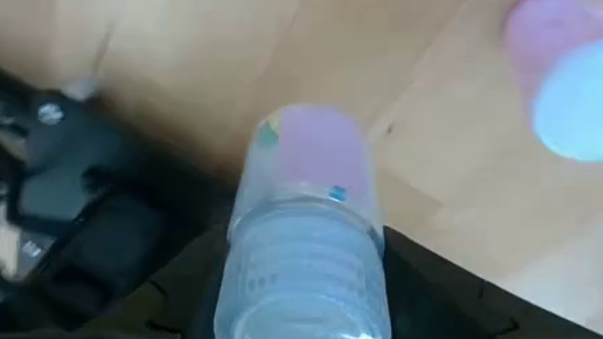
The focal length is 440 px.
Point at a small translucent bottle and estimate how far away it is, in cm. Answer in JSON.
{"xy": [301, 271], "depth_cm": 7.7}
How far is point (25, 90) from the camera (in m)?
0.22
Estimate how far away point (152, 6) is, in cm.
17.7
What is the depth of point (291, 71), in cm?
17.6
